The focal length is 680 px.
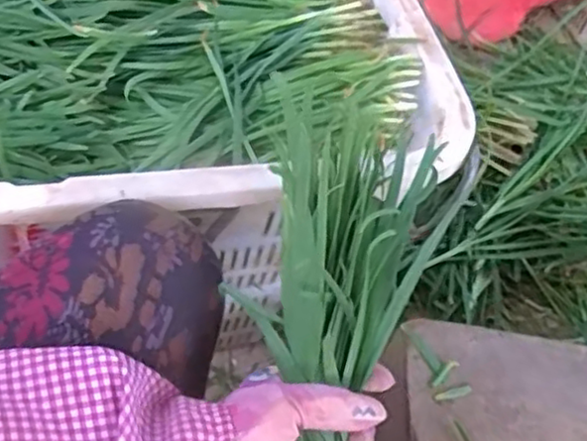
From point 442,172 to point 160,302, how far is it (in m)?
0.245

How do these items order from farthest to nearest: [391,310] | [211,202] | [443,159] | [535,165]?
1. [535,165]
2. [443,159]
3. [211,202]
4. [391,310]

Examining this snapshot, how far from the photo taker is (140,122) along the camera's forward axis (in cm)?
53.9

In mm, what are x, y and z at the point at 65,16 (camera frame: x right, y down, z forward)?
(-191, -172, 547)

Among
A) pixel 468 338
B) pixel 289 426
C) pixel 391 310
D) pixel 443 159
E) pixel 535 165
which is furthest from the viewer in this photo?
pixel 535 165

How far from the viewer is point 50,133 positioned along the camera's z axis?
50.1cm

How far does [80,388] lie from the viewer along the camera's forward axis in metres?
0.338

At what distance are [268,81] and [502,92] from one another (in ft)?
1.697

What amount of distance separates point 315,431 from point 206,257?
12.0cm

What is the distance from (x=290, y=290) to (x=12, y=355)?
6.30 inches

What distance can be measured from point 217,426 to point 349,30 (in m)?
0.399

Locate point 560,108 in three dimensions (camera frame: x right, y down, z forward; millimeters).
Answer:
(370, -158, 1012)

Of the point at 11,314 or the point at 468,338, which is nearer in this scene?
the point at 11,314

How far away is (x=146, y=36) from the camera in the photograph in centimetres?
55.7

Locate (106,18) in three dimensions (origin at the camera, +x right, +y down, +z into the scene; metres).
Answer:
(-0.161, -0.174, 0.565)

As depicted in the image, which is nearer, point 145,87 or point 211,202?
point 211,202

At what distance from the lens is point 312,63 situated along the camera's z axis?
58.2 centimetres

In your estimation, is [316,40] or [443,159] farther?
[316,40]

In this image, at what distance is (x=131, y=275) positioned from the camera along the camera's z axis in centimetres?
38.1

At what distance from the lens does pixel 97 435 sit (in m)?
0.332

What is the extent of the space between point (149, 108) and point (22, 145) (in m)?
0.111

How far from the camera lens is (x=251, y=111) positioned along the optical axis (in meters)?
0.543

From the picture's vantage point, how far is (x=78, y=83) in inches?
20.75
